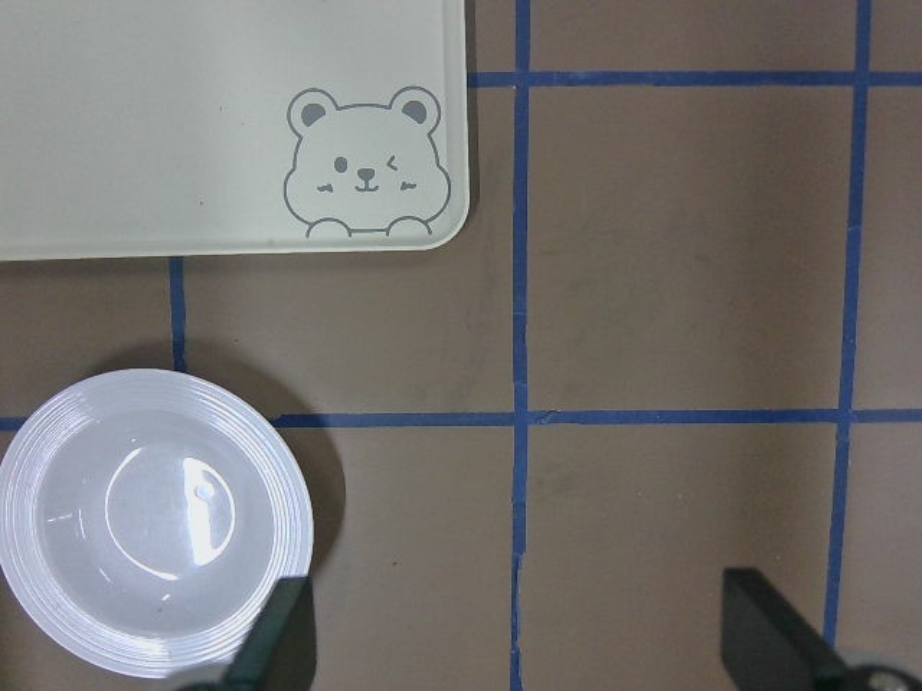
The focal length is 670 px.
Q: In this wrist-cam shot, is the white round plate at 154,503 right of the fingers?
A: no
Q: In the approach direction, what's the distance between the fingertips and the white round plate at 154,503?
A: about 31.7 cm
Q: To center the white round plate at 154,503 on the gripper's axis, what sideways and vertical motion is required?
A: left 23.7 cm; down 8.6 cm
